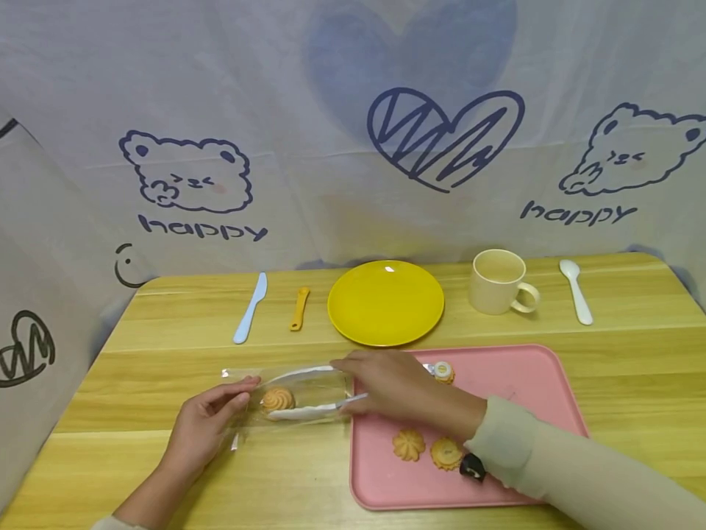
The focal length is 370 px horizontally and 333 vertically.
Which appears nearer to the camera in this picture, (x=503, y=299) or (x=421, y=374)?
(x=421, y=374)

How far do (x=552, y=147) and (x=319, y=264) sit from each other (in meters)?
0.453

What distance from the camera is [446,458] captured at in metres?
0.459

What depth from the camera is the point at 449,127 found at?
1.443ft

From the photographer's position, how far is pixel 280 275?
2.497 ft

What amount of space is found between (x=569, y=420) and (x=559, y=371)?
7.2cm

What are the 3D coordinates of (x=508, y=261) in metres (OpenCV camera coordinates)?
(0.245, -0.007, 0.559)

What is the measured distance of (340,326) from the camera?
0.611 m

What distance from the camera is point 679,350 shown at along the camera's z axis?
520 mm

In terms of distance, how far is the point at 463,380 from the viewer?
52.9 cm

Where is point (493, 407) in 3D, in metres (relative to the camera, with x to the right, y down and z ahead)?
(0.153, 0.171, 0.387)

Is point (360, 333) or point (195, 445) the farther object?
point (360, 333)

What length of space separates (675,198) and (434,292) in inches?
15.80

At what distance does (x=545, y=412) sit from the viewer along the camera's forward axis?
0.480 metres

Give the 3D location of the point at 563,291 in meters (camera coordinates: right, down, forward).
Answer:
(0.372, 0.052, 0.622)

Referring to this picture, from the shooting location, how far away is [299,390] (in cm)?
55.4

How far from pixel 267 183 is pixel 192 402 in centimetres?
34.7

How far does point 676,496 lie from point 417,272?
16.70 inches

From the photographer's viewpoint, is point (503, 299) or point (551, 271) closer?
point (503, 299)

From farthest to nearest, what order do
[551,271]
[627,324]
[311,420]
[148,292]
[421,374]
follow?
[148,292], [551,271], [627,324], [311,420], [421,374]

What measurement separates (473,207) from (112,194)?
22.05 inches

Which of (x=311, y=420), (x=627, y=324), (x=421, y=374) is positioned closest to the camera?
(x=421, y=374)

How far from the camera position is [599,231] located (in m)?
0.618
